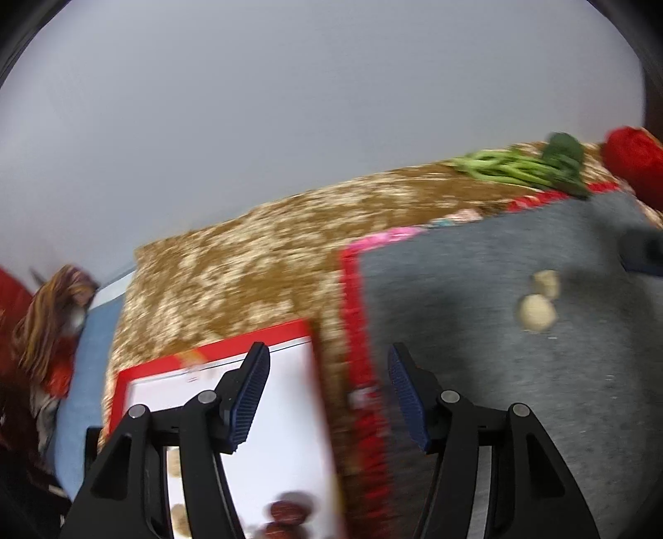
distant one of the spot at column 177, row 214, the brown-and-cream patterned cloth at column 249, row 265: the spot at column 177, row 214
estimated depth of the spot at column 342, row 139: 27.8 centimeters
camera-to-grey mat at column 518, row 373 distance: 12.9 centimeters
